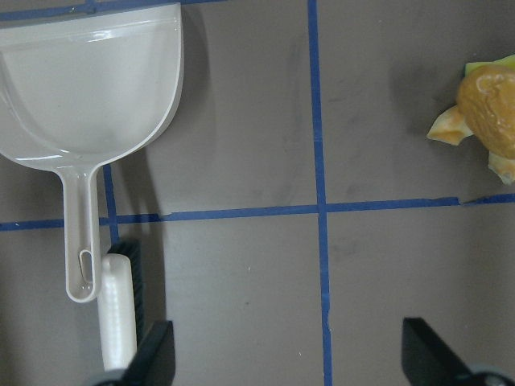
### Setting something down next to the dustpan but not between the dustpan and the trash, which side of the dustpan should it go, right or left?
Left

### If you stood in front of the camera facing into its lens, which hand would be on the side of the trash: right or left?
Left

